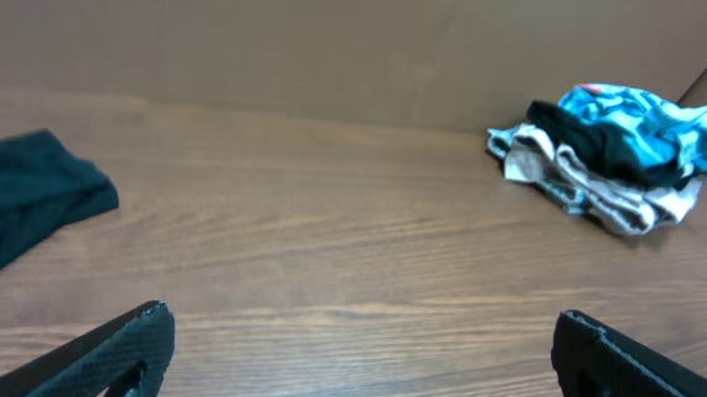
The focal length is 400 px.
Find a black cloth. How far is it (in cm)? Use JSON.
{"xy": [604, 151], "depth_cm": 55.4}
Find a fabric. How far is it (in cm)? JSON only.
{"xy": [675, 137], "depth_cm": 53.6}
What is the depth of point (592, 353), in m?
0.080
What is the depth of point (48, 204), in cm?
33.4
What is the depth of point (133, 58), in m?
0.521
